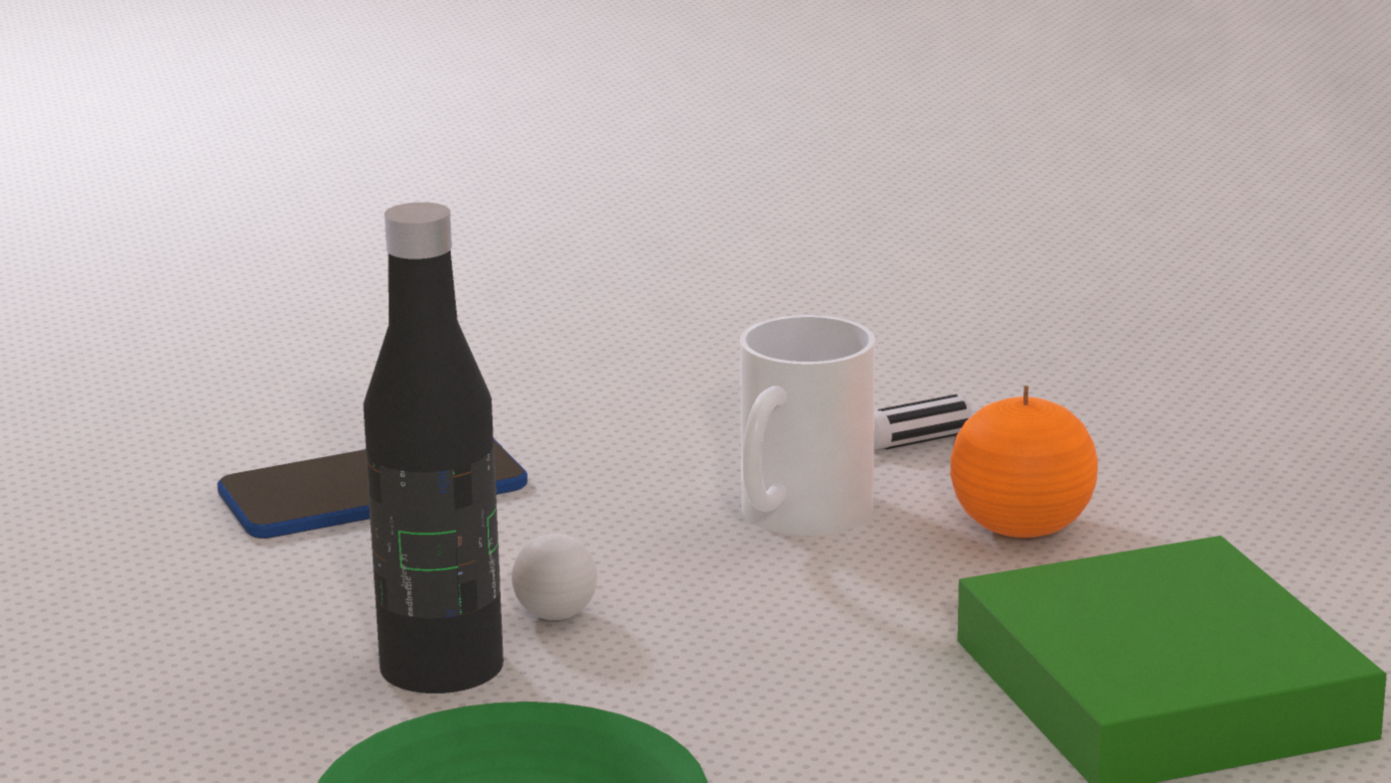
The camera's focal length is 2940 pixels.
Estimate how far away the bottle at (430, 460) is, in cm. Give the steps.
Real span: about 23.6 cm
Edges: (415, 202), (444, 693)
Span in the image = sqrt((444 - 415)^2 + (693 - 202)^2) = 492 px
Distance = focal length * real span / span in the image = 2940 * 23.6 / 492 = 141.0 cm
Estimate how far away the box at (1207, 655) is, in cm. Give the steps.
Real span: about 15.7 cm
Edges: (1002, 689), (1338, 634)
Span in the image = sqrt((1338 - 1002)^2 + (689 - 634)^2) = 340 px
Distance = focal length * real span / span in the image = 2940 * 15.7 / 340 = 135.8 cm
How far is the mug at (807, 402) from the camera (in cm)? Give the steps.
Real span: about 12.0 cm
Edges: (807, 315), (807, 535)
Span in the image = 535 - 315 = 220 px
Distance = focal length * real span / span in the image = 2940 * 12.0 / 220 = 160.4 cm
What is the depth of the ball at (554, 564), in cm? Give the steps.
Real span: about 4.2 cm
Edges: (554, 534), (554, 619)
Span in the image = 619 - 534 = 85 px
Distance = focal length * real span / span in the image = 2940 * 4.2 / 85 = 145.3 cm
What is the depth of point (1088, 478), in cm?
152.3
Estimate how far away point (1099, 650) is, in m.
1.353
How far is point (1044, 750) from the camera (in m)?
1.338
